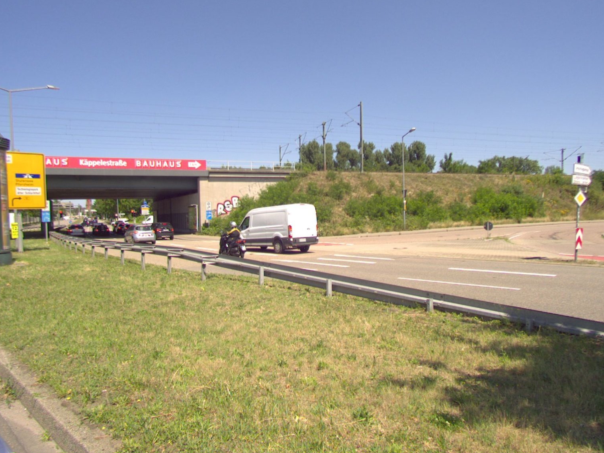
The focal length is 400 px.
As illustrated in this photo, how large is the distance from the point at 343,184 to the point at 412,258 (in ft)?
84.7

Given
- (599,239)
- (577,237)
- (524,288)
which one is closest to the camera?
(524,288)

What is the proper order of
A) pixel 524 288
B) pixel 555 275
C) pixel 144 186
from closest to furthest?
pixel 524 288
pixel 555 275
pixel 144 186

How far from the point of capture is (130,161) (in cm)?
3911

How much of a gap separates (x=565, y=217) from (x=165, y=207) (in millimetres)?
51152

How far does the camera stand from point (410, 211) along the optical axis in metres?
41.0

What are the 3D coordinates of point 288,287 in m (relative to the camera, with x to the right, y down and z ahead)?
(-0.31, 1.28, 8.61)

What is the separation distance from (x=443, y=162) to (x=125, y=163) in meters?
49.4

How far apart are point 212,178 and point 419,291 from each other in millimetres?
35926

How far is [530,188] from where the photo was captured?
53712 mm

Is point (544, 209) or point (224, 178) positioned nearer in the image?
point (224, 178)

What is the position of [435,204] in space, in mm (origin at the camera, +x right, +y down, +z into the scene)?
(14934, -2442, 44949)

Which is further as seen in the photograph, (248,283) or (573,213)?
(573,213)

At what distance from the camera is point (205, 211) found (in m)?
40.5

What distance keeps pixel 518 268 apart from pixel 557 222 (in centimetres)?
3704

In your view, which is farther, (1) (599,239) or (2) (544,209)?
(2) (544,209)

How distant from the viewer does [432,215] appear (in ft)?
131

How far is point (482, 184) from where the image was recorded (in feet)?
175

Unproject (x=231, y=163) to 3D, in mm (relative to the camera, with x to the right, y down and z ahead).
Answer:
(-7648, -6669, 42962)

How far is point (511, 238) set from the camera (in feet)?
93.4

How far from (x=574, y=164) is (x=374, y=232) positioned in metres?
20.9

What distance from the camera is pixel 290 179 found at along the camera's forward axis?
149 ft

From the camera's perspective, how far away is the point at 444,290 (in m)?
8.92
